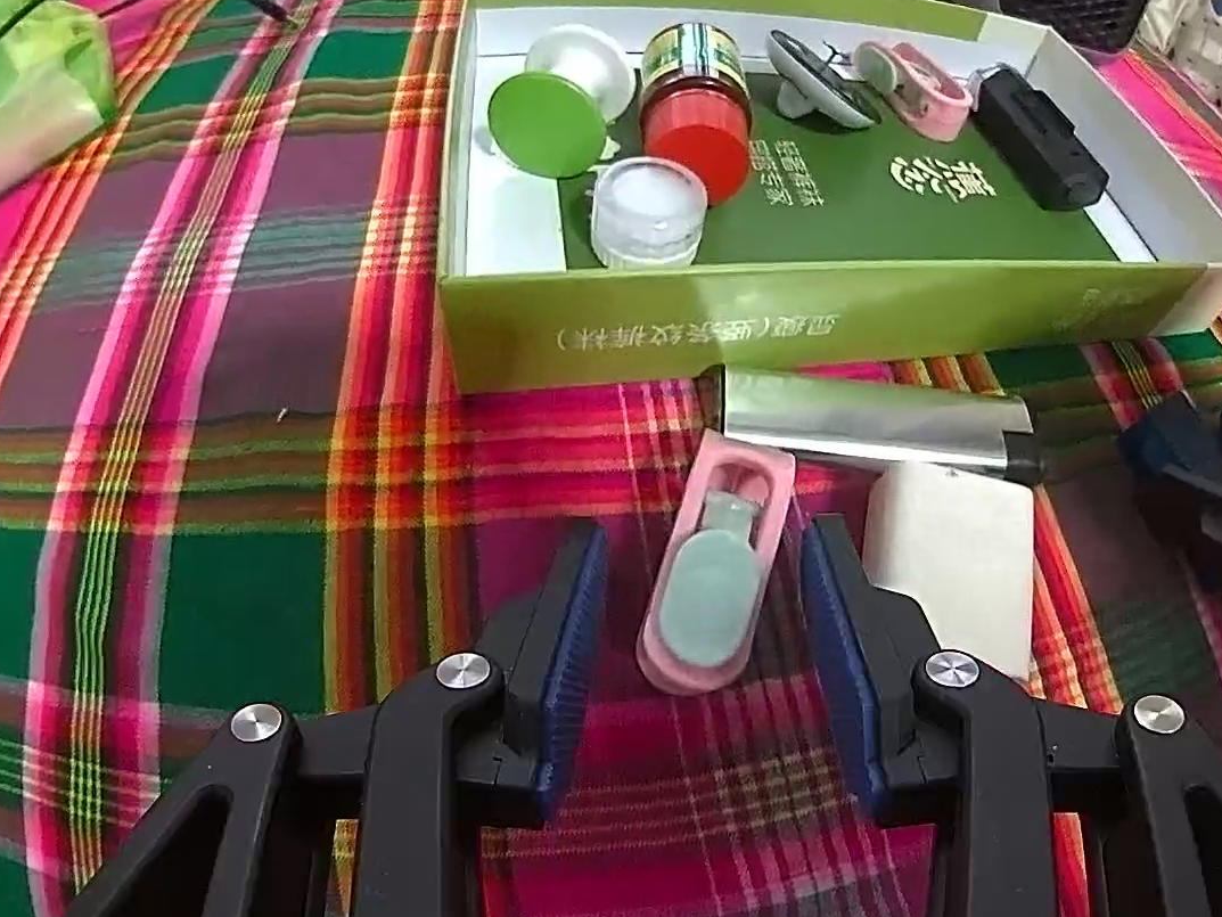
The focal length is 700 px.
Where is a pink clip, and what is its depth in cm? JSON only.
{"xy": [697, 632], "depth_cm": 10.1}
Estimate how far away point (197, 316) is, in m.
0.143
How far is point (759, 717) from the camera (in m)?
0.113
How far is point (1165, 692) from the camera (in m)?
0.122
